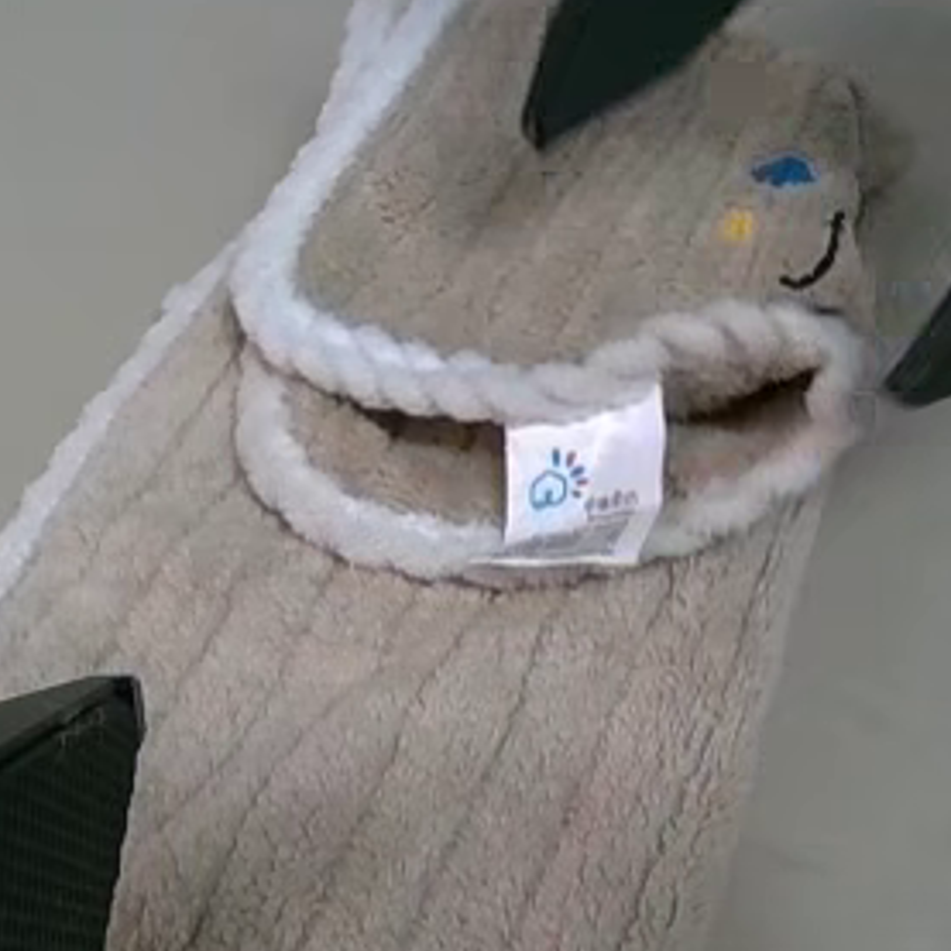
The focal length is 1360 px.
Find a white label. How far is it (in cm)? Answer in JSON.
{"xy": [588, 489], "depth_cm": 19.6}
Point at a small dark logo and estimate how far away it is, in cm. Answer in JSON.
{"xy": [822, 266], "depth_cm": 23.4}
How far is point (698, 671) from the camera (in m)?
0.194
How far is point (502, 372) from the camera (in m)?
0.203
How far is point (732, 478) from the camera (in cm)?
20.6
